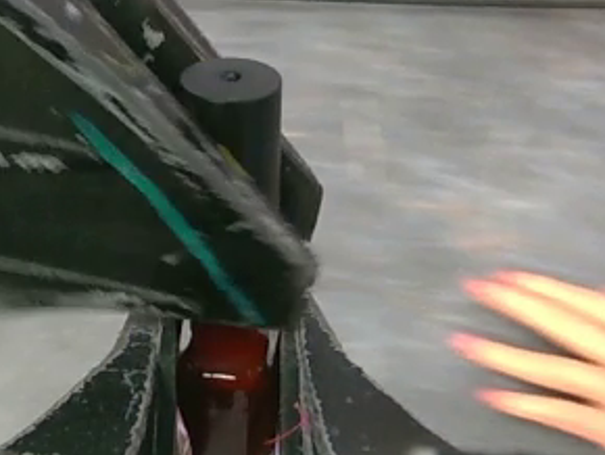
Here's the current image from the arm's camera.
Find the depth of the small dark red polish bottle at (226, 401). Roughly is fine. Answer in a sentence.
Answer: The small dark red polish bottle at (226, 401) sits 96 millimeters from the camera.
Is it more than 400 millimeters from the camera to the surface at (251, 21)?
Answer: Yes.
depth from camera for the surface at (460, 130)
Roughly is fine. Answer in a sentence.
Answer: The estimated depth of the surface at (460, 130) from the camera is 511 millimeters.
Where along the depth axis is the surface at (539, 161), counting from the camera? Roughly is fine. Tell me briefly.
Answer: The surface at (539, 161) is at a depth of 491 millimeters.
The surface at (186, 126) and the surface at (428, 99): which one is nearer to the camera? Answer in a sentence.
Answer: In the depth comparison of the surface at (186, 126) and the surface at (428, 99), the closer one is the surface at (186, 126).
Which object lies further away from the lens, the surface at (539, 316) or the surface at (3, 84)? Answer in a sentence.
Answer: For the surface at (539, 316) versus the surface at (3, 84), the deeper object is the surface at (539, 316).
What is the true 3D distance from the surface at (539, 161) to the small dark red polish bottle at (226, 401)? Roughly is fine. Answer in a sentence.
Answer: Going straight from the surface at (539, 161) to the small dark red polish bottle at (226, 401) covers 426 millimeters.
